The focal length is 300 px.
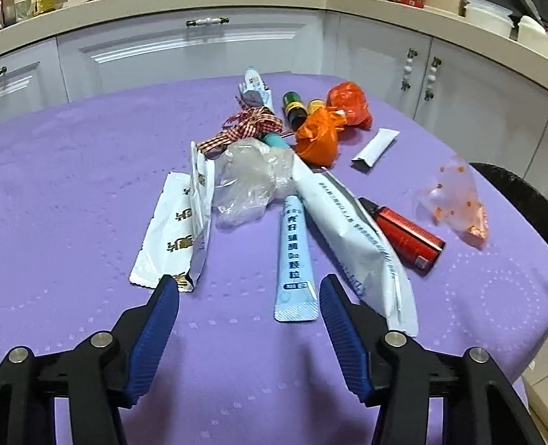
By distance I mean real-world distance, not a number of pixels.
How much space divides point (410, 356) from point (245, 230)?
15.0cm

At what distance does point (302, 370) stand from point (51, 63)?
0.790 meters

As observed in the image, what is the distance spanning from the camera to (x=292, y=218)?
0.196m

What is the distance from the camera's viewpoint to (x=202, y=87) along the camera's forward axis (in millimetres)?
423

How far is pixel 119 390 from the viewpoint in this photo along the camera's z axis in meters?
0.059

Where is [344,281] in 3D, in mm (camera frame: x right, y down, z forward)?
(44, 37, 181)

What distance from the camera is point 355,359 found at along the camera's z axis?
78 millimetres

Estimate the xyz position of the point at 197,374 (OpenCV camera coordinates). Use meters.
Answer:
(-0.036, 0.076, 0.131)

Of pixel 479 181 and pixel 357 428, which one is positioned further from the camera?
pixel 479 181

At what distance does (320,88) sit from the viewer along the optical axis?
435 millimetres

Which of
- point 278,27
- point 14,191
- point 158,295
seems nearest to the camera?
point 158,295

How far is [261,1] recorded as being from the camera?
67.3 centimetres

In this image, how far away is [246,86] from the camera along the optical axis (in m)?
0.367

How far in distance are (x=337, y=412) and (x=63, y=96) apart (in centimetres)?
81.9

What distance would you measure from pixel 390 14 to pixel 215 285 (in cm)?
80.5

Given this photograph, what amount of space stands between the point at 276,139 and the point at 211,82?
0.796 ft

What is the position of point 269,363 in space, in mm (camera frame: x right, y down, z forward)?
(-1, 71, 140)

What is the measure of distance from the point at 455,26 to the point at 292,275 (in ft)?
2.242

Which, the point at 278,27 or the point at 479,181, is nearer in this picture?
the point at 479,181

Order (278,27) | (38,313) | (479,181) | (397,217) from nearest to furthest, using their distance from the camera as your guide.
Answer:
(38,313), (397,217), (479,181), (278,27)

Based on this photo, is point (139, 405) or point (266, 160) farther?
point (266, 160)

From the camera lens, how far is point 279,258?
0.627 ft

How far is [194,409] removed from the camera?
0.386ft
